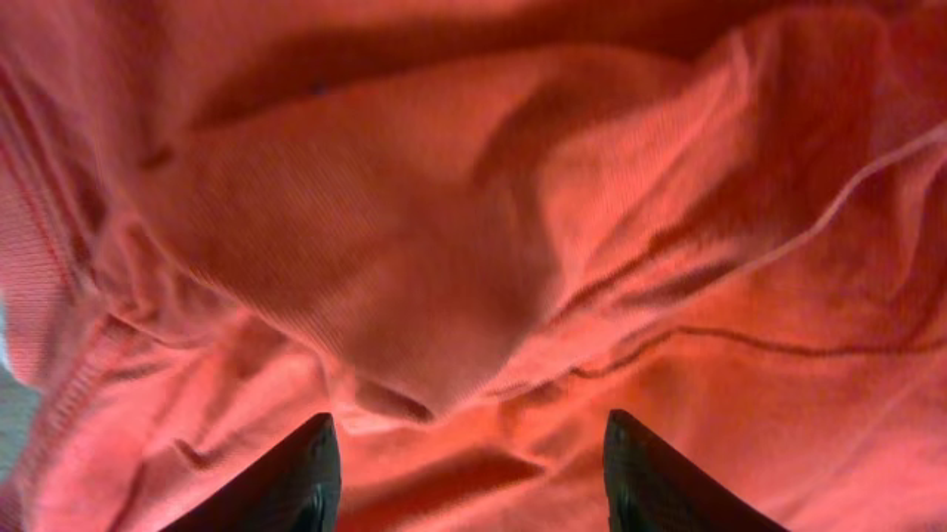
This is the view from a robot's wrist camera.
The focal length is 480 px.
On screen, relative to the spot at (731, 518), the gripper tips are higher.
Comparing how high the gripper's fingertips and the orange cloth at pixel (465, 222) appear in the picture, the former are lower.
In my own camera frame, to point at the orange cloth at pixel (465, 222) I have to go up.
